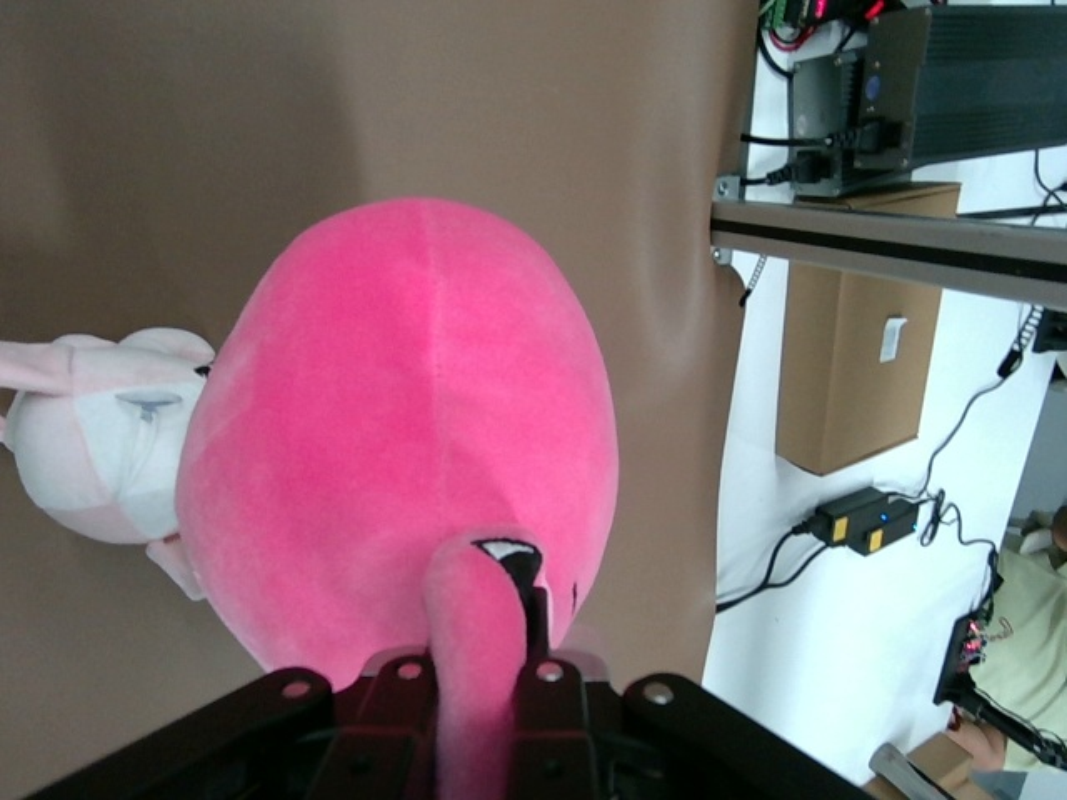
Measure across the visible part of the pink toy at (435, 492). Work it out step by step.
True span ≈ 12.0 cm
Edge pixels: (204, 394), (600, 563)
Span in pixels = √((600 − 204)² + (563 − 394)²) = 431 px
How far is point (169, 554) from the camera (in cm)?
35.4
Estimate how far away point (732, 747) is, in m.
0.097
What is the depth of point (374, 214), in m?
0.197
